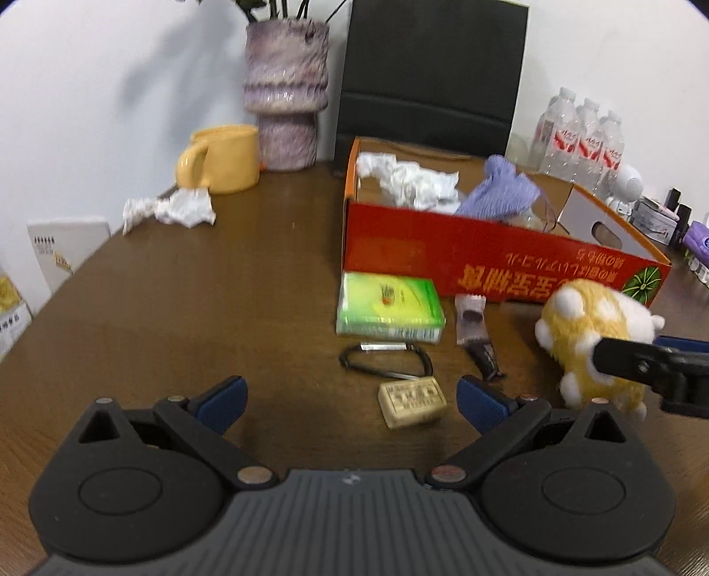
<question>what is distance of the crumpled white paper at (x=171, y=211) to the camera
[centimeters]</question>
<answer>I'd estimate 31.3 centimeters.</answer>
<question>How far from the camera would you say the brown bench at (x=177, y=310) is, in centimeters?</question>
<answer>The camera is 21.7 centimeters from the brown bench at (x=177, y=310).</answer>
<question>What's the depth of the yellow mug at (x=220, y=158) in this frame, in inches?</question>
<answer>It's about 14.4 inches away.</answer>
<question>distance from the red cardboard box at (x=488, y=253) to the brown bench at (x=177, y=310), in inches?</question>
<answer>I'd say 8.9 inches.</answer>
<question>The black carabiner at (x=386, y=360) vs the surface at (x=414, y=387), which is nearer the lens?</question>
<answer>The nearer one is the surface at (x=414, y=387).</answer>
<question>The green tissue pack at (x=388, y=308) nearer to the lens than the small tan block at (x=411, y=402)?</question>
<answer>No</answer>
